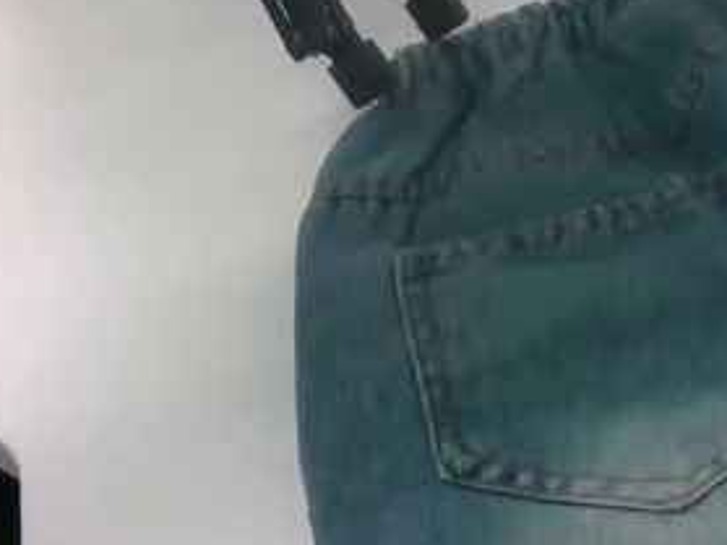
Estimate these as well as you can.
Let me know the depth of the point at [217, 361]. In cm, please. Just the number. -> 49.4
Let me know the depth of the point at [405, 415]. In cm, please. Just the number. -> 43.7
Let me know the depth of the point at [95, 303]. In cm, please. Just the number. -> 54.4
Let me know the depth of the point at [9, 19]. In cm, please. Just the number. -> 78.2
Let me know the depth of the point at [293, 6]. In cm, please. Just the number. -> 54.7
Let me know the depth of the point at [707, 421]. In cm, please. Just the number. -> 40.0
